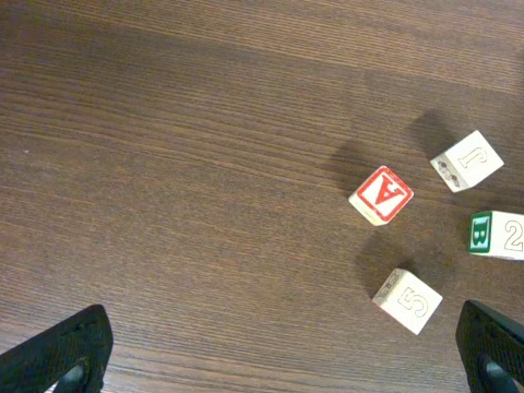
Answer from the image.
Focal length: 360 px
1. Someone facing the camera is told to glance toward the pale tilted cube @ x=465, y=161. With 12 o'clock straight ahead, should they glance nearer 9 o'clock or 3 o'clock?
9 o'clock
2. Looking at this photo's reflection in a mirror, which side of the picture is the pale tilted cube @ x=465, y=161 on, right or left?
Left
